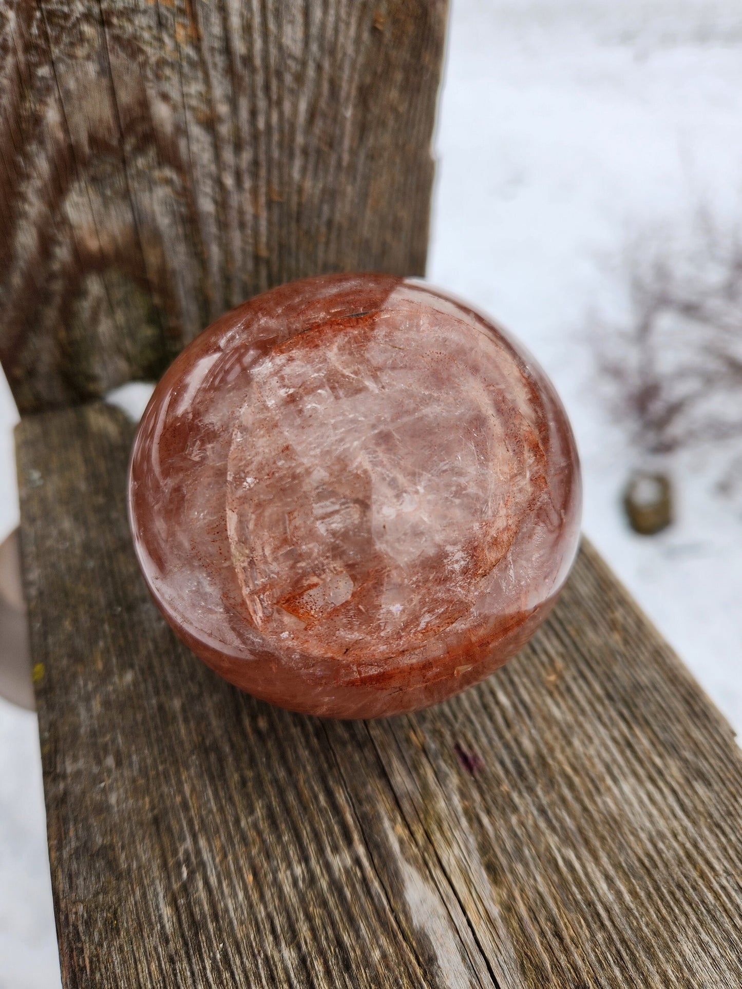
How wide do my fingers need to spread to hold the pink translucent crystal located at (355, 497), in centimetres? About 7.3 centimetres.
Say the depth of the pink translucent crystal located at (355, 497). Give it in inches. Maybe 6.0 inches.
